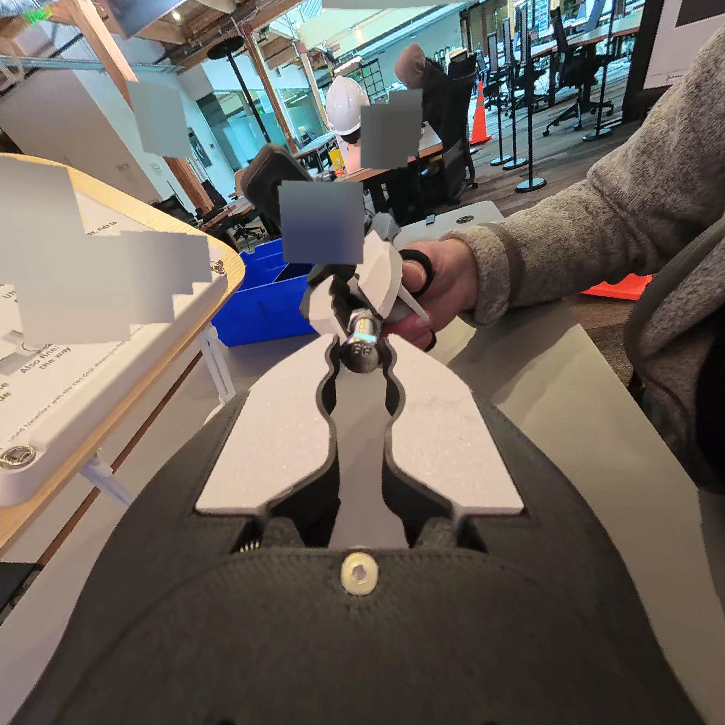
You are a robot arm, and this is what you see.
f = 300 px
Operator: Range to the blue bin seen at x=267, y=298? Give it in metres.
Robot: 0.448 metres
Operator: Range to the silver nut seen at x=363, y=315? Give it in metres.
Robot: 0.150 metres
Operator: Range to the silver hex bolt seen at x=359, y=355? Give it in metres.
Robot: 0.127 metres
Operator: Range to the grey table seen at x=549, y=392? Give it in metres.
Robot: 0.273 metres
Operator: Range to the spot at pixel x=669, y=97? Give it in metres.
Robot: 0.273 metres
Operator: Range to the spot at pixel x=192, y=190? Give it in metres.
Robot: 3.997 metres
